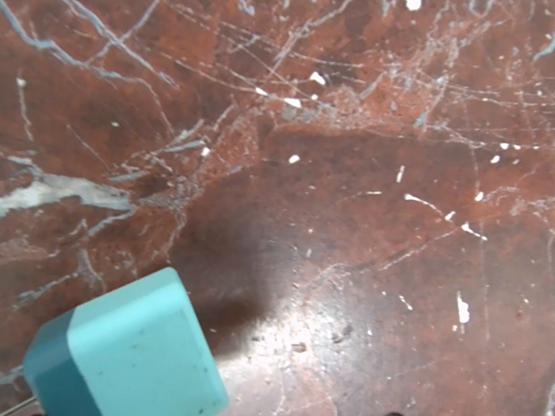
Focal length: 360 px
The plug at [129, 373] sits 9 cm from the camera.
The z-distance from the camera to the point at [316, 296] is 14 cm.
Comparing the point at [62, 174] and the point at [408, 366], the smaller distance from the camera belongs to the point at [62, 174].
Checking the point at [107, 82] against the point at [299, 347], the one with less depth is the point at [107, 82].
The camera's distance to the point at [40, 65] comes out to 9 cm.
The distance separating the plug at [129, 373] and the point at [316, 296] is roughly 7 cm.
